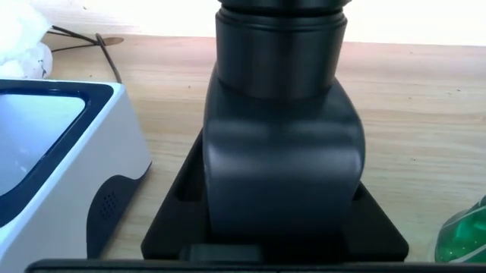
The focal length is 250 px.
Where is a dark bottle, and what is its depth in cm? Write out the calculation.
Pixel: (284, 135)
Endpoints: (204, 120), (359, 120)
Size in pixels = 359 − 204 = 155 px
Physical size ≈ 3.7 cm
Distance = focal length × physical size / size in pixels = 250 × 3.7 / 155 = 6.0 cm
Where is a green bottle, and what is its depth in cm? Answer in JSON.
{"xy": [461, 238], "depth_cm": 10.6}
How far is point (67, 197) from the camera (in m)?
0.110
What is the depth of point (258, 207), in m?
0.064
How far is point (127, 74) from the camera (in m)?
0.326
